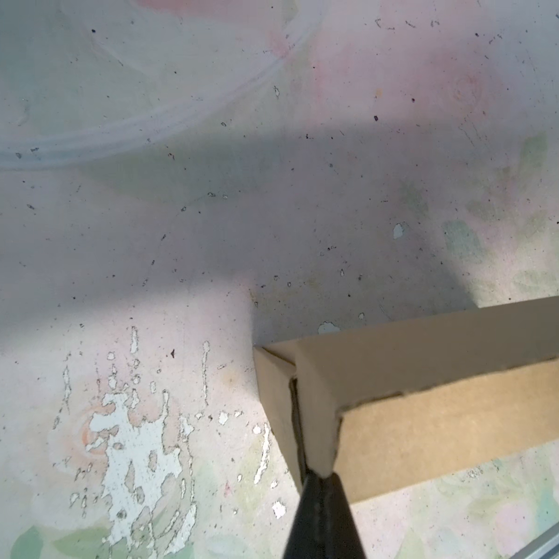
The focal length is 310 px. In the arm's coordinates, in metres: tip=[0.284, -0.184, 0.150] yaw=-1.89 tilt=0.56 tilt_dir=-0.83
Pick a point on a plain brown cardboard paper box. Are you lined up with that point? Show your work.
Plain brown cardboard paper box: at (523, 391)
Where the gripper would land: (302, 461)
Offset right in the picture ~ 0.071 m
Offset up in the picture ~ 0.024 m
Picture right, in the arm's axes = (cos(yaw), sin(yaw)) = (cos(-1.89), sin(-1.89)) = (-0.314, -0.949)
Picture up, in the arm's axes = (-sin(yaw), cos(yaw)) = (0.949, -0.314)
Move = offset right * picture right + offset up * picture up = 0.071 * (-0.314, -0.949) + 0.024 * (0.949, -0.314) = (0.000, -0.075) m
Target = tip + move = (0.284, -0.184) + (0.000, -0.075) = (0.284, -0.259) m
Length of the move = sqrt(0.000**2 + (-0.075)**2) = 0.075 m
Lined up (within 0.02 m)? 0.075 >= 0.02, so no
